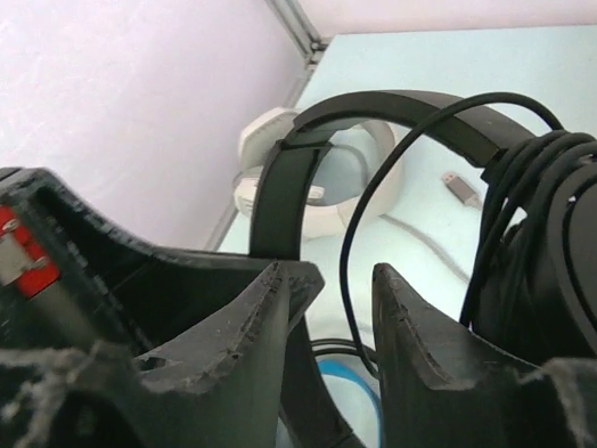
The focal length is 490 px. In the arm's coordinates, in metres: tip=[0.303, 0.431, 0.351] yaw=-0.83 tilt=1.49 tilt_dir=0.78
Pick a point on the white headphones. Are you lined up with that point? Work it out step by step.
White headphones: at (325, 217)
Going straight down, the gripper lands at: (521, 446)
Offset right in the picture ≈ -0.143 m
Offset up in the picture ≈ 0.227 m
Picture right, in the arm's axes = (cos(yaw), sin(yaw)) = (cos(-0.83), sin(-0.83)) = (0.675, -0.738)
Picture up, in the arm's axes = (-sin(yaw), cos(yaw)) = (0.738, 0.675)
Move = offset right × picture right + offset up × picture up = -0.143 × (0.675, -0.738) + 0.227 × (0.738, 0.675) = (0.071, 0.259) m
Target = tip + move = (0.303, 0.431) + (0.071, 0.259) = (0.374, 0.690) m
Length of the move = √(0.071² + 0.259²) = 0.269 m
Lined up (within 0.02 m)? 0.269 ≥ 0.02, so no
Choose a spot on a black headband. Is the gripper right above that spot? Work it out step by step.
Black headband: at (479, 133)
Going straight down, the gripper lands at: (521, 446)
Offset right in the picture ≈ 0.054 m, ignoring height (the point only appears left of the landing spot because of the viewpoint)
Offset up in the picture ≈ 0.009 m
Picture right, in the arm's axes = (cos(yaw), sin(yaw)) = (cos(-0.83), sin(-0.83)) = (0.675, -0.738)
Picture up, in the arm's axes = (-sin(yaw), cos(yaw)) = (0.738, 0.675)
Move = offset right × picture right + offset up × picture up = 0.054 × (0.675, -0.738) + 0.009 × (0.738, 0.675) = (0.043, -0.034) m
Target = tip + move = (0.303, 0.431) + (0.043, -0.034) = (0.346, 0.397) m
Length of the move = √(0.043² + (-0.034)²) = 0.055 m
Lined up (within 0.02 m)? 0.055 ≥ 0.02, so no
